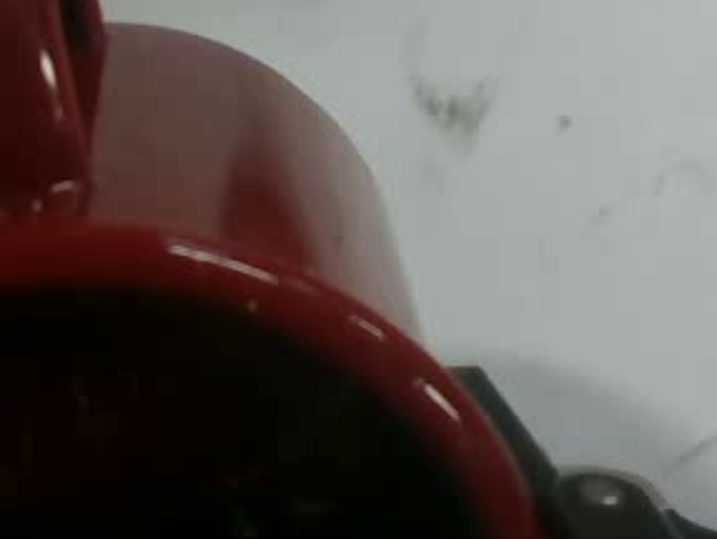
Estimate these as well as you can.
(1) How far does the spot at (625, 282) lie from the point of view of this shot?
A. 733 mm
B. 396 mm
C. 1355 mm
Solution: B
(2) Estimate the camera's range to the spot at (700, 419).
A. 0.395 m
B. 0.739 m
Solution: A
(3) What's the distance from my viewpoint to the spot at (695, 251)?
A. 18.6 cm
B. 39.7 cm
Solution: B
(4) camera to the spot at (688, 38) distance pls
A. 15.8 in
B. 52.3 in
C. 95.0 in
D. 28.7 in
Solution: A
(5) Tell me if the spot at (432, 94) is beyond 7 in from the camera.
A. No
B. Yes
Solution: B
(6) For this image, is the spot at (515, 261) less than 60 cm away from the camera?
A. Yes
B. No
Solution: A
